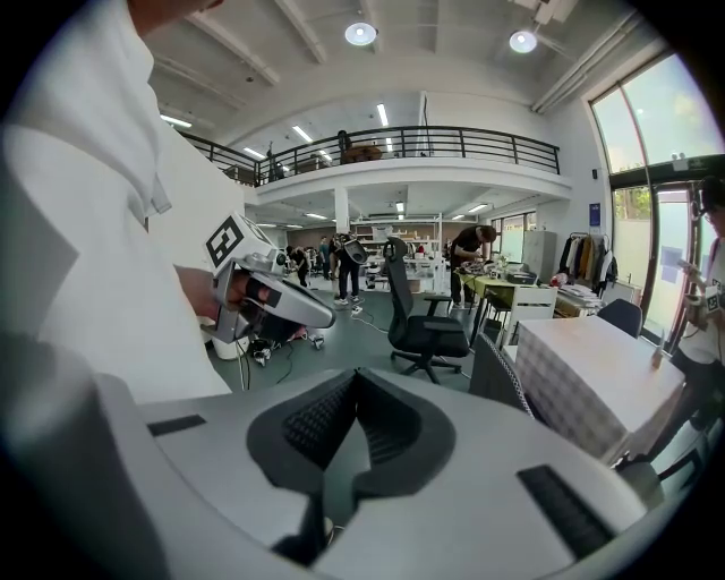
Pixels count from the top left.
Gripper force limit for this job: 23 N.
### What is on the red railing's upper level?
The railing along the upper level is black, not red.

### Work out whether the chair at <501, 380> or point <446, 187> is the more distant one.
Farther: point <446, 187>

### Measure the straight-line distance from point <265, 158> to point <276, 170>. I need it in metres. No need to be exact.
Straight line: 1.0 meters.

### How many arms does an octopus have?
An octopus has eight arms.

### Range to point <496, 172>, in metres? No need to be exact.
Approximately 2.6 meters.

### Between the chair at <501, 380> and point <421, 184>, what's the distance, in metres? No need to be exact.
Estimated: 4.1 meters.

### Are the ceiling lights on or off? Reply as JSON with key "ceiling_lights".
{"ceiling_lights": "on"}

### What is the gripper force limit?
The gripper force limit is 23 N.

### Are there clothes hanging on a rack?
Yes, there are.

